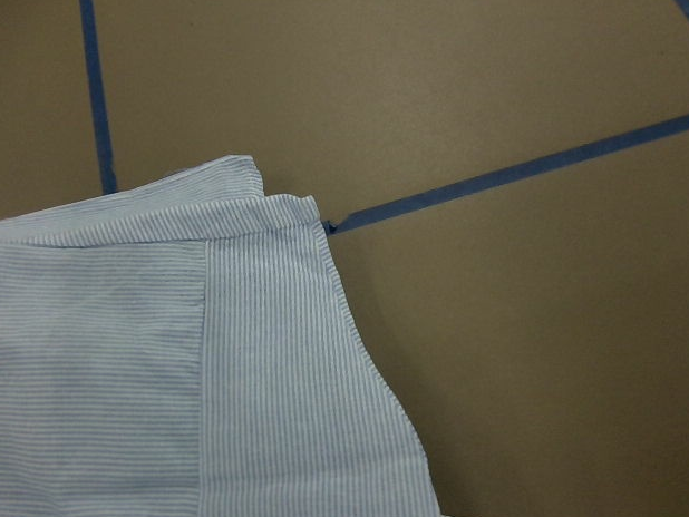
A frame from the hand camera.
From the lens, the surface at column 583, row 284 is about 28 cm away.
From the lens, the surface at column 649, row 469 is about 24 cm away.
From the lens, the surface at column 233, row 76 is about 35 cm away.
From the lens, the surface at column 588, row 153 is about 31 cm away.
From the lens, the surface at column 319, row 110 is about 33 cm away.
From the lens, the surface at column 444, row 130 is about 32 cm away.
